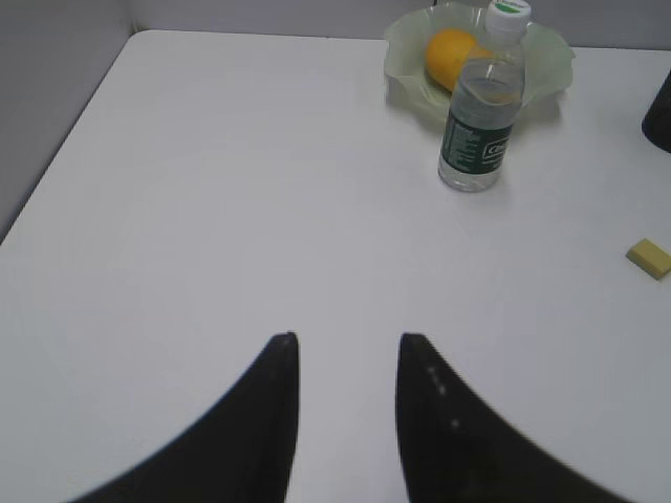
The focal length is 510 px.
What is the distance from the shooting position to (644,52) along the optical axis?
26.77 inches

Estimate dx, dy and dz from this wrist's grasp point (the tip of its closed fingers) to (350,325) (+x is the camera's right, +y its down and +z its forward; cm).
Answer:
(1.0, 3.9, 28.0)

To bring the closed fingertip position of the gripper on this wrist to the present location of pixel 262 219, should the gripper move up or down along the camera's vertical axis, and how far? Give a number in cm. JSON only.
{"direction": "up", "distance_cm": 4.5}

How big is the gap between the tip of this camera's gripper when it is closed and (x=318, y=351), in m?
0.271

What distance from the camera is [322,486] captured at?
1.061ft

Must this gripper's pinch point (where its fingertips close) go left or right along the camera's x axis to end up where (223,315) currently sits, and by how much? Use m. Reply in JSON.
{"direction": "left", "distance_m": 0.090}

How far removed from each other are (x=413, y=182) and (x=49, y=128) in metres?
0.368

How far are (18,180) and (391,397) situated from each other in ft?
1.266

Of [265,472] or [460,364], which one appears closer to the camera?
[265,472]

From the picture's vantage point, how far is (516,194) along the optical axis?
0.501 meters

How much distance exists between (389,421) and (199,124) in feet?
1.245

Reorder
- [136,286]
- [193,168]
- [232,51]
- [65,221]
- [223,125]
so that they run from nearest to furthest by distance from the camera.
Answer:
[136,286]
[65,221]
[193,168]
[223,125]
[232,51]

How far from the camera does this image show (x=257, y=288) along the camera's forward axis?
423 millimetres

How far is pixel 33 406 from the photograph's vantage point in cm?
35.5

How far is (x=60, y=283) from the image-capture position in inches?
16.68

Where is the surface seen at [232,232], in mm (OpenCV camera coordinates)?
(-93, -2, 464)

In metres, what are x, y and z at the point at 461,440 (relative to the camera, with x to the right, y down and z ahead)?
(0.018, 0.030, 0.076)

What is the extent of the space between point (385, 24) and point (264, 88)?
19.2 centimetres

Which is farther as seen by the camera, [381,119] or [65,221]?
[381,119]

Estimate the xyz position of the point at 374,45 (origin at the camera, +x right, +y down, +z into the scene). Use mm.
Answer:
(52, -250, 687)

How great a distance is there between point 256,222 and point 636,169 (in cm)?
38.6

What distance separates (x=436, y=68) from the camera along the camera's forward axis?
0.592m

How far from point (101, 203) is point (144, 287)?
115 millimetres

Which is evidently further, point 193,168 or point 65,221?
point 193,168

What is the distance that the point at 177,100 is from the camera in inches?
23.58

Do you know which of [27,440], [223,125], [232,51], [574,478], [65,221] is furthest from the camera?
[232,51]

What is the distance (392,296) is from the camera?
1.377 feet
